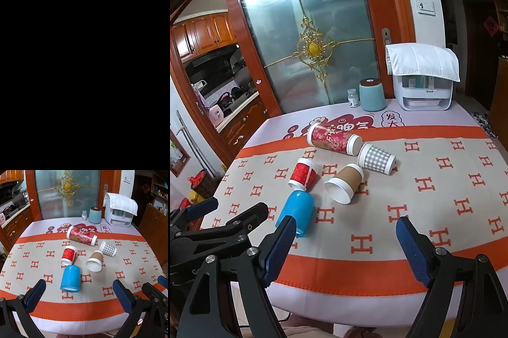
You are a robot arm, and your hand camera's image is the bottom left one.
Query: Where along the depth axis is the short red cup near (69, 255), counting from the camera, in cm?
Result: 36.2 cm.
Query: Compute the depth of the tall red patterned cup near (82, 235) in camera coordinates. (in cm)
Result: 44.3 cm.
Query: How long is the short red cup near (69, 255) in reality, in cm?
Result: 10.1 cm.
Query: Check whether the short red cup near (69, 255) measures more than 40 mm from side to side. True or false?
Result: True.
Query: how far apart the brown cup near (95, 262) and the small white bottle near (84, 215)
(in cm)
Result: 52.8 cm.
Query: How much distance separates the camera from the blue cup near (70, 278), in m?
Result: 0.291 m.
